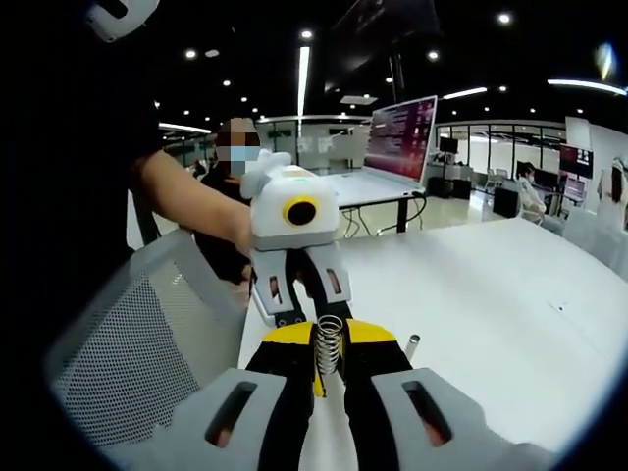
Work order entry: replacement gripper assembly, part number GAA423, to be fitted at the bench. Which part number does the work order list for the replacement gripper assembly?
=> The work order lists part number GAA423.
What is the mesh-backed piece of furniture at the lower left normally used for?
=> It is a chair, normally used for sitting on.
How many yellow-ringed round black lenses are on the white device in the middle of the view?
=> One
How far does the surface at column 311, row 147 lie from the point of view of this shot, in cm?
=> 531
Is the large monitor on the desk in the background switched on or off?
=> The monitor is switched on.
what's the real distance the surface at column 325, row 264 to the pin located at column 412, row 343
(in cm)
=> 13
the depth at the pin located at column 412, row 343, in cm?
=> 18
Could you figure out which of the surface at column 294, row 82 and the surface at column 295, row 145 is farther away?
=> surface at column 295, row 145
